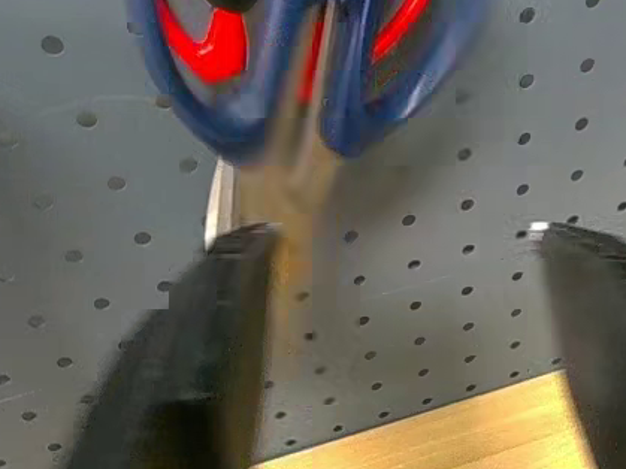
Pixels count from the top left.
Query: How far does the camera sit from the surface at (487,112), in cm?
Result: about 20.7 cm
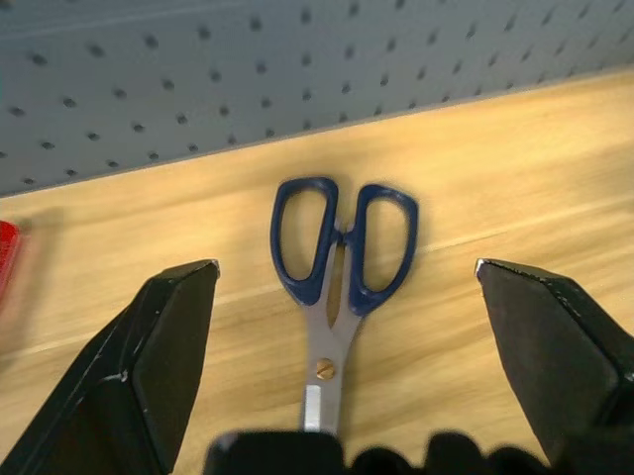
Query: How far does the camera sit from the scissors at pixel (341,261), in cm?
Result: about 21.3 cm
